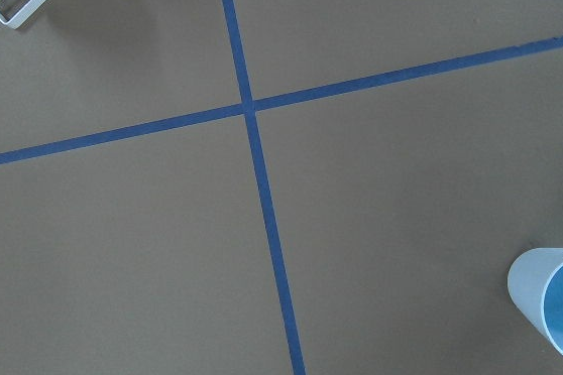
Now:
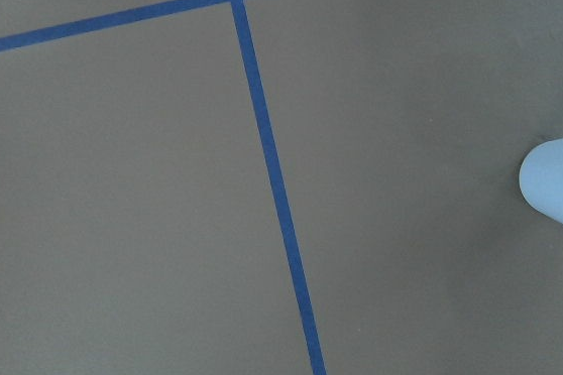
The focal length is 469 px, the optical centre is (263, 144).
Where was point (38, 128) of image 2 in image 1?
[84, 215]
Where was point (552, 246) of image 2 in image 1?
[545, 349]
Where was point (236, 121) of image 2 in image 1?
[246, 215]
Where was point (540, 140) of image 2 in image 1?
[529, 246]
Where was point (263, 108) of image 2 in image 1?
[269, 205]
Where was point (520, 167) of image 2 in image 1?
[509, 270]
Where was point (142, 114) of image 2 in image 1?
[168, 206]
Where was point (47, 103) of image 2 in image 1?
[93, 194]
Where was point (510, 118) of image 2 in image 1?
[498, 222]
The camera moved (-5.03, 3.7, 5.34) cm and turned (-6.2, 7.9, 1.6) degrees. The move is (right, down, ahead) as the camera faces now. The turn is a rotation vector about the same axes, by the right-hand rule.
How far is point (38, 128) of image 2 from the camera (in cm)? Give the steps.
Match in image 1: (84, 215)
Lens distortion: small
Without the rotation = (84, 215) rotated by (6.2, -7.9, -1.6) degrees = (9, 173)
Disparity in y = 173 − 128 = 45 px
Pixels from centre = 173 − 144 = 29 px
Depth = (focal length × move down − pixels from centre × move ahead) / disparity = (469 × 3.7 − 29 × 5.34) / 45 = (1735.3 − 154.86) / 45 = 1580.44 / 45 = 35.1 cm
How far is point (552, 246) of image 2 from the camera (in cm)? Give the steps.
Match in image 1: (545, 349)
Lens distortion: small
Without the rotation = (545, 349) rotated by (6.2, -7.9, -1.6) degrees = (459, 273)
Disparity in x = 459 − 552 = -93 px
Pixels from centre = 459 − 263 = 196 px
Depth = (focal length × move right − pixels from centre × move ahead) / disparity = (469 × (-5.03) − 196 × 5.34) / (-93) = (-2359.07 − 1046.64) / (-93) = -3405.71 / (-93) = 36.6 cm
